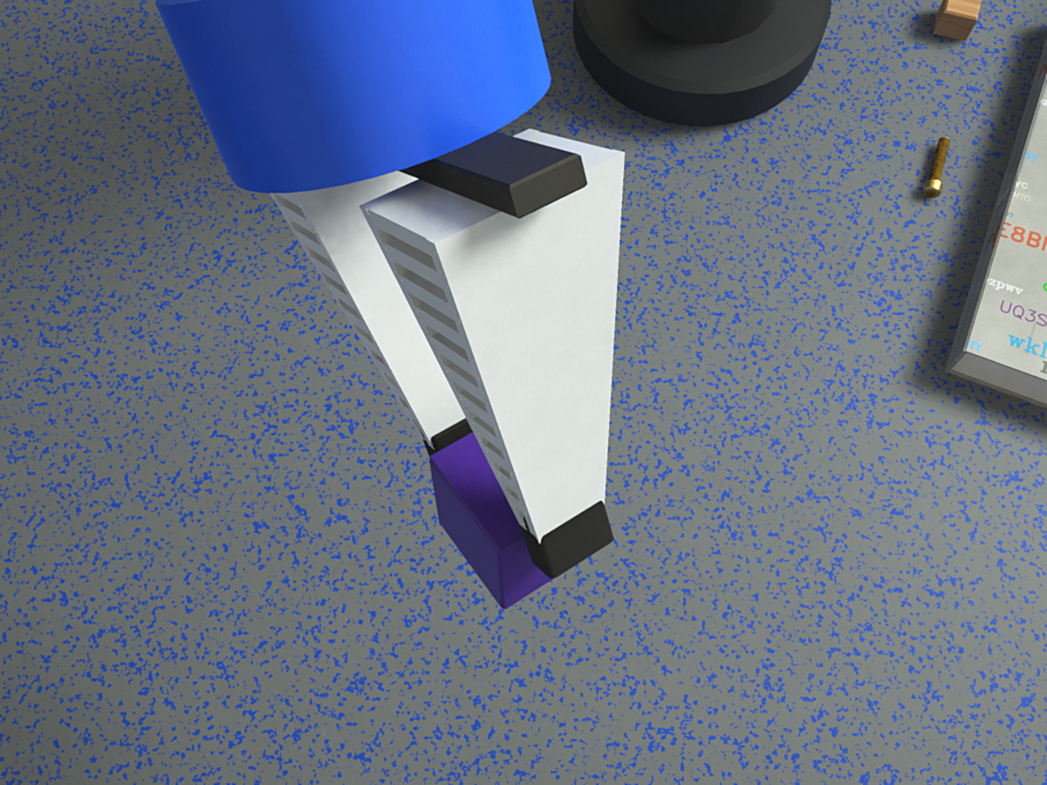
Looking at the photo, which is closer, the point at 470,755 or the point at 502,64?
the point at 502,64

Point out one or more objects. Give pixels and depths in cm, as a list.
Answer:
- bolt (936, 170): 53.4 cm

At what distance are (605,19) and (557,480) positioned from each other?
1.273 feet

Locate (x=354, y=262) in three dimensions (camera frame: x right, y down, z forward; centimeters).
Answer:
(-4.1, -3.1, 24.4)

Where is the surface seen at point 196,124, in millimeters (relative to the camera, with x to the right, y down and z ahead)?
(-182, -149, 562)

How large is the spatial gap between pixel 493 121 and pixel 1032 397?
1.304 feet

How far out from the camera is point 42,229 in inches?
21.18

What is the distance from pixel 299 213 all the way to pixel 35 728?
31.7cm

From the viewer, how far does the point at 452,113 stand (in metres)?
0.182

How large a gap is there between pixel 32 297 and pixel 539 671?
32.1 cm

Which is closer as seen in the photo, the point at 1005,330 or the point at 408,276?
the point at 408,276

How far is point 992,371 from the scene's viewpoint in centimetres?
48.4

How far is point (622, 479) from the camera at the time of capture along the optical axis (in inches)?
18.91

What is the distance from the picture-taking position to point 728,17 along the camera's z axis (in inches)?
20.31

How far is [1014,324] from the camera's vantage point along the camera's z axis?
0.480 m

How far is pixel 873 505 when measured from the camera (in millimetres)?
473

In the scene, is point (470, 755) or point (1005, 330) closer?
point (470, 755)

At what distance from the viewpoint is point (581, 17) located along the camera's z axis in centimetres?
54.5
